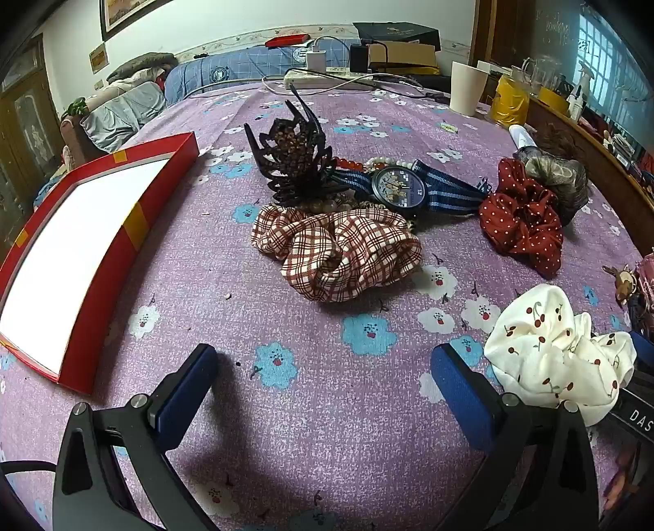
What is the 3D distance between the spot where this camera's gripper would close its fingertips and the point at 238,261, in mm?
68

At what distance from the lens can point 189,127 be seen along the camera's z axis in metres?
0.312

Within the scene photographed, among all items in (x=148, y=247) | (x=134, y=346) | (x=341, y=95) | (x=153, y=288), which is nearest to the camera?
(x=134, y=346)

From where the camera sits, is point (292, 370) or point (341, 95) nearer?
point (292, 370)

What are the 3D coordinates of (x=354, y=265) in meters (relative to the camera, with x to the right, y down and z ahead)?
(0.013, -0.004, 0.110)

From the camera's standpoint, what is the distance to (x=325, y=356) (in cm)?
11.2

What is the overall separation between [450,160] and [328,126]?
0.487 ft

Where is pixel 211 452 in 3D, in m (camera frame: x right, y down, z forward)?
(-0.050, 0.079, 0.082)

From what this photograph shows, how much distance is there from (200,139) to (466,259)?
332 millimetres

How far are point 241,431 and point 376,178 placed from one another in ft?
0.543

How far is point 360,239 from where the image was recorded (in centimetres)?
11.4

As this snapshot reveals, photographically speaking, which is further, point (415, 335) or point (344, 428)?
point (415, 335)

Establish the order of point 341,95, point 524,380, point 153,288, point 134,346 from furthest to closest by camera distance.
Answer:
point 341,95
point 153,288
point 134,346
point 524,380

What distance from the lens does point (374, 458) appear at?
0.083m

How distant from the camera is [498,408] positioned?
0.189ft

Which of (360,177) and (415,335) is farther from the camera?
(360,177)

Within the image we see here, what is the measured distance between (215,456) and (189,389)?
0.037 m

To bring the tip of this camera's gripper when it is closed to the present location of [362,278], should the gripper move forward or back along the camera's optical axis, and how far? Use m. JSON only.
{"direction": "back", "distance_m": 0.019}

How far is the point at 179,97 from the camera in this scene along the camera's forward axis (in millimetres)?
1209

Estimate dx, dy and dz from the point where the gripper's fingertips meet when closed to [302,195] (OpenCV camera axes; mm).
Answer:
(-13, -81, 12)

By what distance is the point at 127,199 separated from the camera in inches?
7.33

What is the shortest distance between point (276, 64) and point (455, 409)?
1689 mm

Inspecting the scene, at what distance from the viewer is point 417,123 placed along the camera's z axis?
0.941 feet

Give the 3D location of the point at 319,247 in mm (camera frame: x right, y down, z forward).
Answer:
(-3, -11, 110)

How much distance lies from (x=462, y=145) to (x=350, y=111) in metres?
0.163

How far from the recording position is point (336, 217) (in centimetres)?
12.7

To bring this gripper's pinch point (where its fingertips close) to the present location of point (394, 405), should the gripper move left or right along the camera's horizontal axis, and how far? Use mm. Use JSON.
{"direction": "right", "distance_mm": 31}
